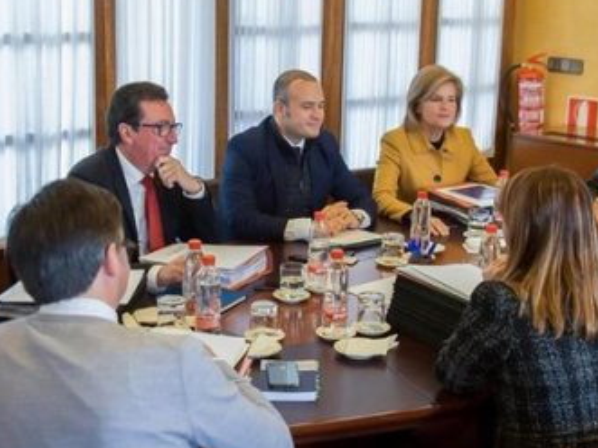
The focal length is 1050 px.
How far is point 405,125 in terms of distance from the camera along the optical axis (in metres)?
3.99

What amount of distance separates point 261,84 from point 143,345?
3301 millimetres

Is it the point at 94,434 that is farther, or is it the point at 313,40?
the point at 313,40

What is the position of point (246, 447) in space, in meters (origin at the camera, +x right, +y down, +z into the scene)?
(-0.08, 0.34, 1.58)

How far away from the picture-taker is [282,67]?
4.76 m

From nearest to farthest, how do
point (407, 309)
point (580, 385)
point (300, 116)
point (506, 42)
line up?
point (580, 385), point (407, 309), point (300, 116), point (506, 42)

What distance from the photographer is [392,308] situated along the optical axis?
2.40m

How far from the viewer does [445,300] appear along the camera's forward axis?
88.7 inches

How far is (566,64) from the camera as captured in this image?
18.8ft

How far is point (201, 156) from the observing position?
454cm

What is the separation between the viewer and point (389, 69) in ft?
17.3

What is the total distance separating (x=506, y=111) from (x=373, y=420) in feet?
13.9

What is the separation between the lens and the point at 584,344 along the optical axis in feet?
6.39

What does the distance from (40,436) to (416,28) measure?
4200 mm

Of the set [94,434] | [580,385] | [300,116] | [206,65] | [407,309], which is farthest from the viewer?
[206,65]

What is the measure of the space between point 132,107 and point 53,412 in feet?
5.64

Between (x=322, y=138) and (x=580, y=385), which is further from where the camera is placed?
(x=322, y=138)

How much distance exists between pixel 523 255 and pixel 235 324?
732mm

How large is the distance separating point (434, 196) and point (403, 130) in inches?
17.0

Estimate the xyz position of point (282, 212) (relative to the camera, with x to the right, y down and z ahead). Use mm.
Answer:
(-54, -40, 3578)

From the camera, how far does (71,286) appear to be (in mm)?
1529

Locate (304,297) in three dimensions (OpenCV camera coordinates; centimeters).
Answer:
(1, 18, 260)

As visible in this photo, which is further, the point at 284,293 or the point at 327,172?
the point at 327,172
